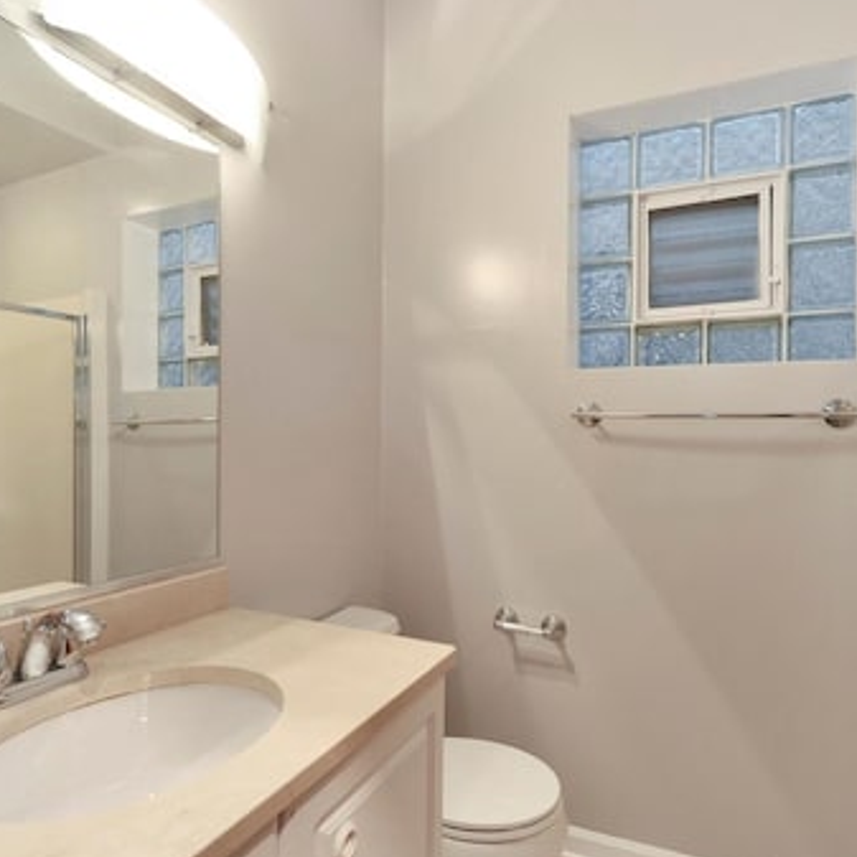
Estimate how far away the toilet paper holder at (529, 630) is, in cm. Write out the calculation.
Edges: (492, 618), (567, 632)
Actual span ≈ 21.9 cm
Span in the image = sqrt((567 - 492)^2 + (632 - 618)^2) = 76 px
Focal length ≈ 610 px
Distance = focal length * actual span / span in the image = 610 * 21.9 / 76 = 175.8 cm
